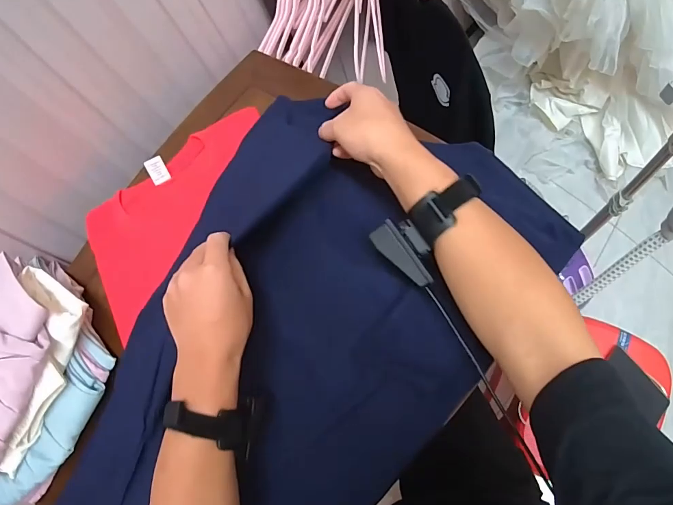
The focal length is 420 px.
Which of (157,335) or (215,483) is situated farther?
(157,335)

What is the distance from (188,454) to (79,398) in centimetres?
24.1

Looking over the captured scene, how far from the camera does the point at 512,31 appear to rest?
3.238 ft

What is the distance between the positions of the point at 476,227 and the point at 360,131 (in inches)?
5.28

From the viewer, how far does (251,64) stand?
1.988ft

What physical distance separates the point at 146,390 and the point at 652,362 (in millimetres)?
793

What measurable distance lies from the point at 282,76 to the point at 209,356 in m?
0.441

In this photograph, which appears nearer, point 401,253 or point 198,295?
point 198,295

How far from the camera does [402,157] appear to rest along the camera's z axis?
35.2cm

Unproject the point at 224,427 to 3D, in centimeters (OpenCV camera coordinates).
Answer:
(-8.8, 13.7, 30.5)

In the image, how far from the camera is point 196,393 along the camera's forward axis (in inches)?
12.27

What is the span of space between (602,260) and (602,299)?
4.84 inches

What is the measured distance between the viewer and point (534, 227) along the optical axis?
41.4 cm

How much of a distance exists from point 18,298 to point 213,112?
368 millimetres

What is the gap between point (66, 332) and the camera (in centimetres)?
41.2

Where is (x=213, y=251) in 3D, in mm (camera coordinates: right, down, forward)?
(-104, -1, 349)

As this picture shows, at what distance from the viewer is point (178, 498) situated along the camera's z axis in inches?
10.71

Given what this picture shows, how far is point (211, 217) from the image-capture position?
17.40 inches

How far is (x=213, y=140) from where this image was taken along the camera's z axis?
0.541 meters

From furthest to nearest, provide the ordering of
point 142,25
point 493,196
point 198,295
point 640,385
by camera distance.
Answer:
1. point 640,385
2. point 142,25
3. point 493,196
4. point 198,295

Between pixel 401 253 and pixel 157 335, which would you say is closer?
pixel 401 253

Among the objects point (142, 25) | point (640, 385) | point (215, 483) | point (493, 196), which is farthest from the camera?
point (640, 385)

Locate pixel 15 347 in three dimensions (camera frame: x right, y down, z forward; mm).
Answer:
(-355, 99, 359)
